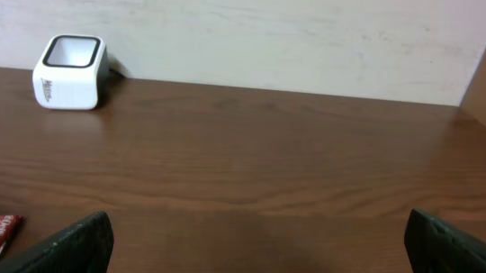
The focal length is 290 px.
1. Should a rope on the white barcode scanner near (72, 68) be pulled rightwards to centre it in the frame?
Yes.
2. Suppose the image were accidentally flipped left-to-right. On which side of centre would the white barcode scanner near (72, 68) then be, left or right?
Right.
